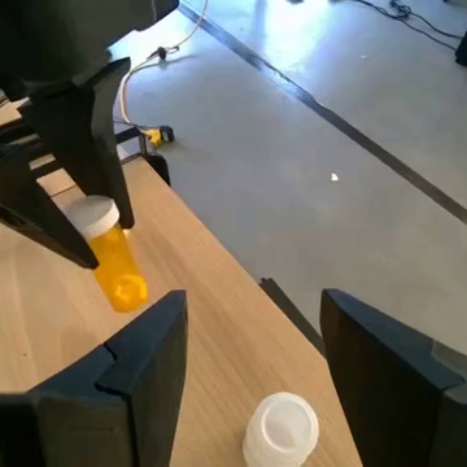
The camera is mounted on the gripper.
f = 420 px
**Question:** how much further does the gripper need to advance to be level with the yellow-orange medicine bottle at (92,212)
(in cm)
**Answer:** 9.9

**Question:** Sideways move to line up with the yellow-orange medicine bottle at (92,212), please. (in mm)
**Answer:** 73 left

